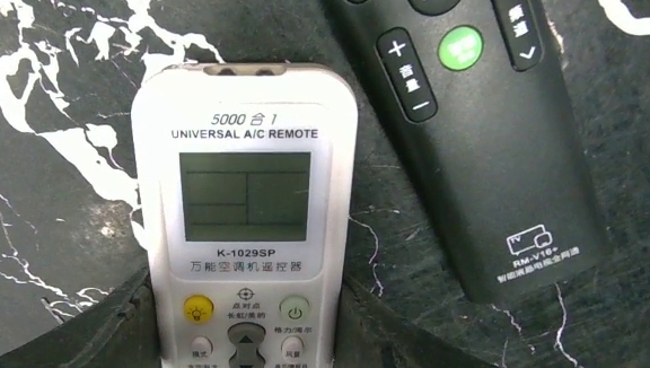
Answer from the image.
Query: What's the camera depth reading for the spot at pixel (527, 149), in inches? Number only.
Result: 5.0
Query: What is the distance between the camera and the spot at pixel (318, 196), in inches? Number only.
Result: 4.4
Query: Could you check if the spot at pixel (600, 211) is closer to the camera than 10 inches? Write 1 for yes and 0 for no.
Result: 1
Query: distance camera the spot at pixel (69, 225)
Measure in inches. Number only.
Result: 5.4
Query: Can you measure the spot at pixel (318, 196) to the spot at pixel (527, 149), in inches? Number only.
Result: 2.1
Query: Is the spot at pixel (350, 336) out past 3 inches from the camera? Write 1 for yes and 0 for no.
Result: 1
Query: what's the real distance the spot at pixel (589, 76) to the spot at pixel (600, 211)
Measure in inches. Number only.
Result: 1.4
